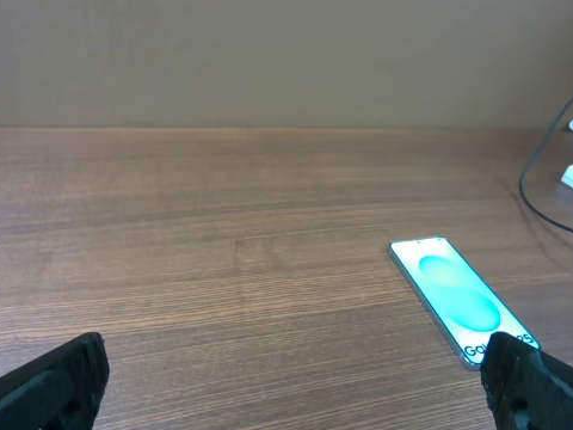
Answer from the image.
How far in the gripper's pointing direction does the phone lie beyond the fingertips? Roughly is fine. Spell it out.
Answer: seven inches
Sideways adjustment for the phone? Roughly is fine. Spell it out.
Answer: right six inches
